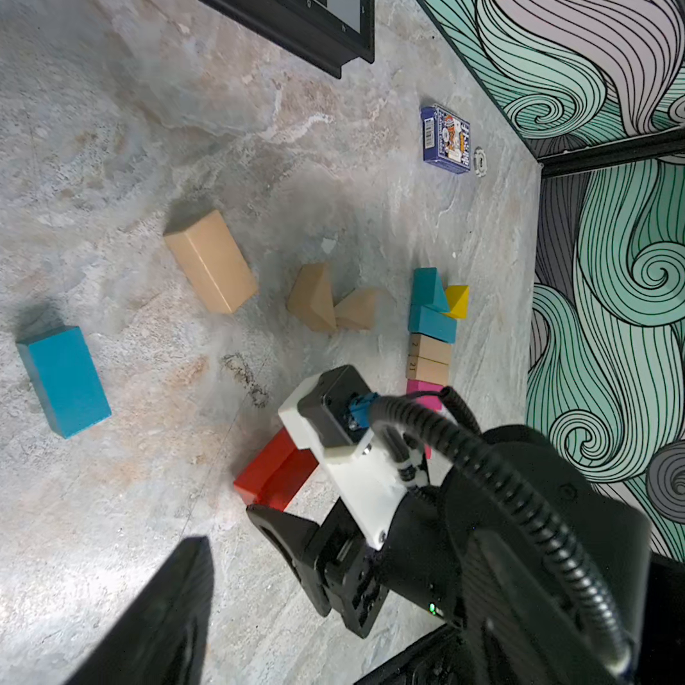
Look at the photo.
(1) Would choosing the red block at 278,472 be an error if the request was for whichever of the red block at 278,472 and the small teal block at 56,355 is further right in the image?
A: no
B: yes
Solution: A
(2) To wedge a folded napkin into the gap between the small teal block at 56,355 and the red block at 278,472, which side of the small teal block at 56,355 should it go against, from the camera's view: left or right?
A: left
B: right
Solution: B
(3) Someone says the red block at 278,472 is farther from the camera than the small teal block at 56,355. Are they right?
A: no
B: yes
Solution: B
